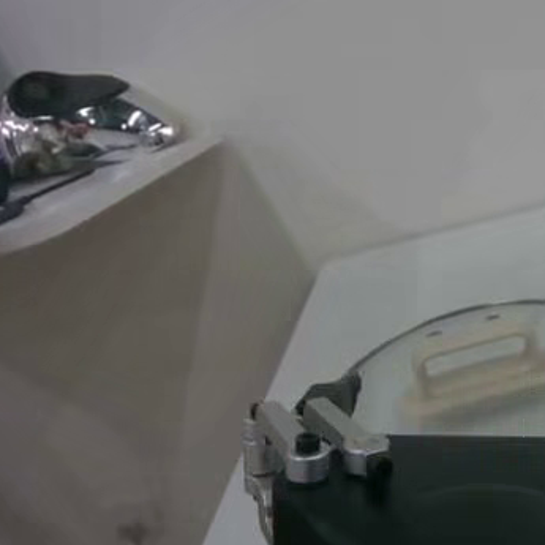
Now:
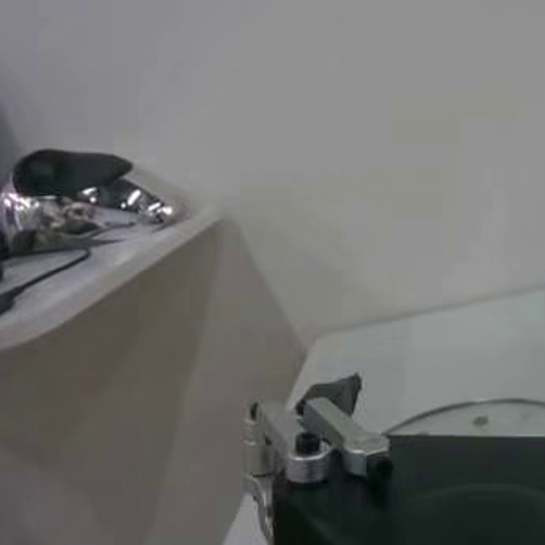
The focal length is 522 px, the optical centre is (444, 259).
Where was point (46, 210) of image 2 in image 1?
[45, 134]
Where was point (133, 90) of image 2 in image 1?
[123, 7]
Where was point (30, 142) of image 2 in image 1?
[23, 68]
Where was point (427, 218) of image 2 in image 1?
[431, 135]
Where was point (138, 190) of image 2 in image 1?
[137, 110]
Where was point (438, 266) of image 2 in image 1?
[444, 184]
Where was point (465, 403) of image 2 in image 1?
[477, 306]
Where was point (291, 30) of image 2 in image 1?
out of view
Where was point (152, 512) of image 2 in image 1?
[173, 438]
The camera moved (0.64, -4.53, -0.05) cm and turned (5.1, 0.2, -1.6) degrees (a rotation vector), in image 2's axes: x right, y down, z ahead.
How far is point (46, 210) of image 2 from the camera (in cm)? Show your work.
Same point in image 1: (45, 134)
Lens distortion: too large to triangulate
Depth by eye: about 58.4 cm
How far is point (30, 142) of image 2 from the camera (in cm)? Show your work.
Same point in image 1: (23, 68)
Lens distortion: too large to triangulate
Depth by eye: about 63.5 cm
